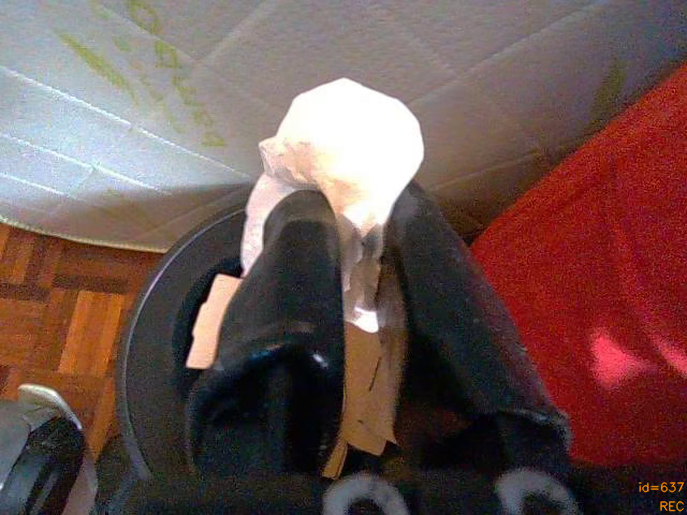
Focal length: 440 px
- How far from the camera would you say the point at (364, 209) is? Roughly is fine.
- 8cm
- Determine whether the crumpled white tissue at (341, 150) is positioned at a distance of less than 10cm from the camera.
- yes
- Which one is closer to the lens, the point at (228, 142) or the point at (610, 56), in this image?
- the point at (610, 56)
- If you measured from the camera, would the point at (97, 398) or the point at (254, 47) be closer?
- the point at (254, 47)
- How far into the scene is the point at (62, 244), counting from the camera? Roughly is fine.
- 66cm
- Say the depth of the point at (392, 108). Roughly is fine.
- 8cm
